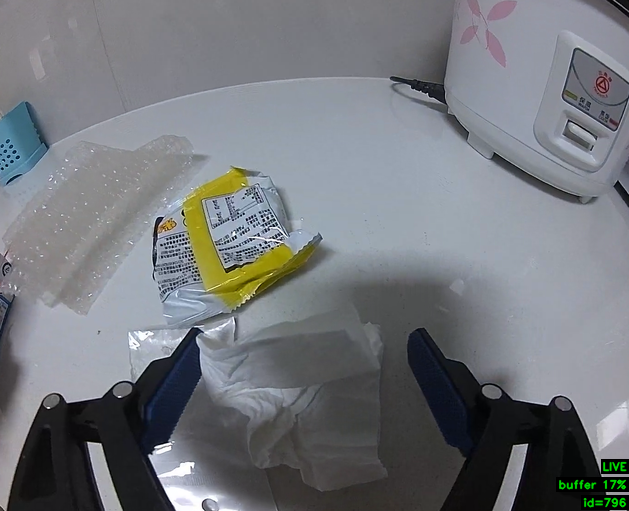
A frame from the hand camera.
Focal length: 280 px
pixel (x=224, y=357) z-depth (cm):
11.9
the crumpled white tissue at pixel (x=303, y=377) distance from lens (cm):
11.4
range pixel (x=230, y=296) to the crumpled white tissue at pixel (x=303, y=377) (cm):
5.0
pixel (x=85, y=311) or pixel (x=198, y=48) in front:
pixel (x=85, y=311)
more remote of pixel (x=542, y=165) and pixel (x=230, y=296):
pixel (x=542, y=165)
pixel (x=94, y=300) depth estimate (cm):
14.5
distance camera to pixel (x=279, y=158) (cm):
22.3
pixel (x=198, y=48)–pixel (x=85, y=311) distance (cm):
36.6
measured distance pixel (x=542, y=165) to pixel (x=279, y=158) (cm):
22.3
